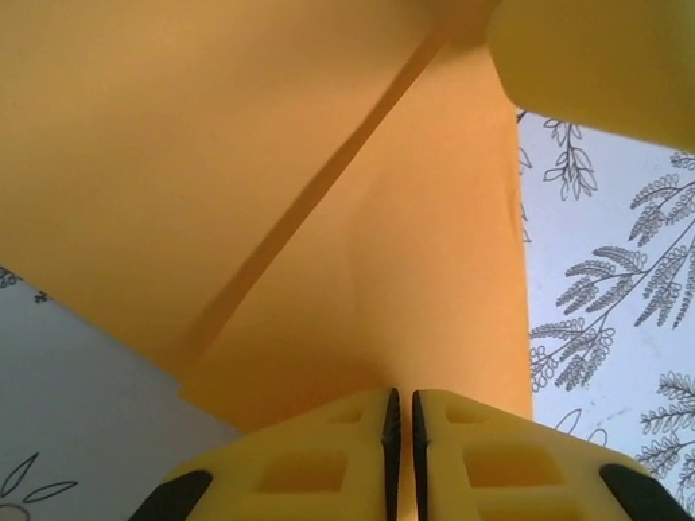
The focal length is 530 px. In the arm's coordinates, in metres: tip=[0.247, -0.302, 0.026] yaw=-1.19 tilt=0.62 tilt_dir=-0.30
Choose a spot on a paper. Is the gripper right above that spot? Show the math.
Paper: pixel (298, 139)
Where the gripper would land: (382, 394)
Offset right in the picture ≈ -0.017 m
Offset up in the picture ≈ 0.049 m
Picture right, in the arm's axes = (cos(yaw), sin(yaw)) = (cos(-1.19), sin(-1.19)) = (0.372, -0.928)
Picture up, in the arm's axes = (-sin(yaw), cos(yaw)) = (0.928, 0.372)
Move = offset right * picture right + offset up * picture up = -0.017 * (0.372, -0.928) + 0.049 * (0.928, 0.372) = (0.039, 0.034) m
Target = tip + move = (0.247, -0.302) + (0.039, 0.034) = (0.286, -0.268) m
Length of the move = sqrt(0.039^2 + 0.034^2) = 0.052 m
Lined up (within 0.02 m)? 0.052 >= 0.02, so no
